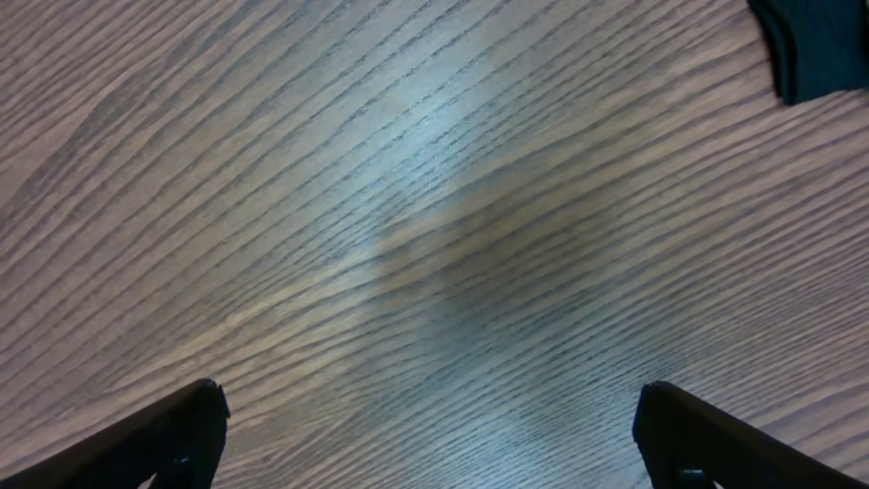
Operator: Operator check: the fabric at (816, 29) left or right of TCP?
Robot: Right.
Operator: Forward gap along the gripper's pointing direction between gripper tips and the fabric at (816, 29)? No need to be exact.
Robot: About 12 cm.
Operator: How far vertically does the fabric at (816, 29) sit from the gripper's forward line, in the gripper's own frame? No need to be exact.
Robot: Up by 8 cm.
